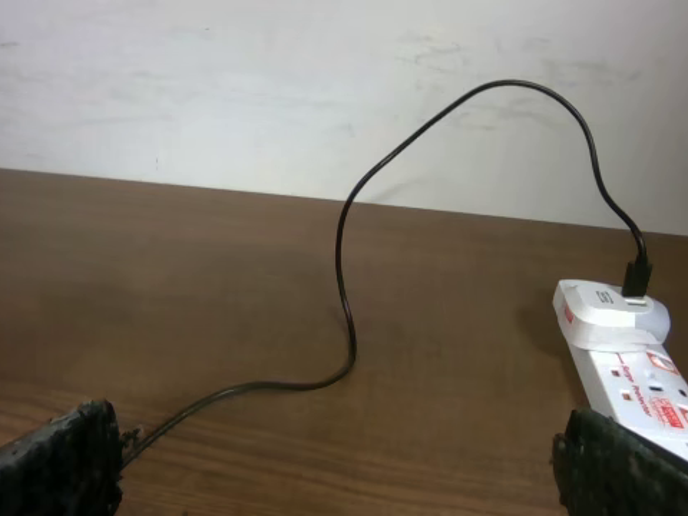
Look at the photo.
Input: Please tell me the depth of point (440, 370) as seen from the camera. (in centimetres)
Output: 35.6 centimeters
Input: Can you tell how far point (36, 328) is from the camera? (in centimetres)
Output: 37.6 centimeters
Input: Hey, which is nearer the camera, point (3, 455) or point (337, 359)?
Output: point (3, 455)
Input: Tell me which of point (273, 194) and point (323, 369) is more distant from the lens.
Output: point (273, 194)
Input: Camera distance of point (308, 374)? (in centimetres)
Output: 34.5 centimeters
